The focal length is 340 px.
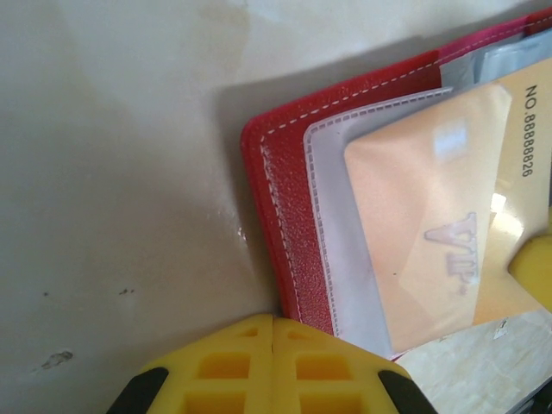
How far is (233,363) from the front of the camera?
72 millimetres

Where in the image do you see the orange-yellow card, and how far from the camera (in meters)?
[431,224], 0.091 meters

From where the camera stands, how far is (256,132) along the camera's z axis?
6.9cm

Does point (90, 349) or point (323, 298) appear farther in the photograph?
point (323, 298)

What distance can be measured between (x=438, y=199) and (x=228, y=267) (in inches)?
2.21

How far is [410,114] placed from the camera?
0.254ft

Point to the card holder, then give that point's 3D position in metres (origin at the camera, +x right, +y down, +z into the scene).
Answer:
(285, 224), at (0.003, 0.003, 0.077)

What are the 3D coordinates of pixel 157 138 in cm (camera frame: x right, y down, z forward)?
(-2.1, -1.3, 6.3)

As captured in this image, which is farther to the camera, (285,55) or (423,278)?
(423,278)

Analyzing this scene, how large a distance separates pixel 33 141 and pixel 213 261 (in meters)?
0.042

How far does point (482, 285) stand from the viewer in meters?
0.109

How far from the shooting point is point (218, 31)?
0.203ft

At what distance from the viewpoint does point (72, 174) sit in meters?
0.058

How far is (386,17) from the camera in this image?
0.080 meters

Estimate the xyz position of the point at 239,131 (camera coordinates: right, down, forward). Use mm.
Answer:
(-6, -16, 70)

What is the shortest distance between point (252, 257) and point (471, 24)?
9.0 cm

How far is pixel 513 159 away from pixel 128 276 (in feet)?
0.327

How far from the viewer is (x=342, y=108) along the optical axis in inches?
2.88
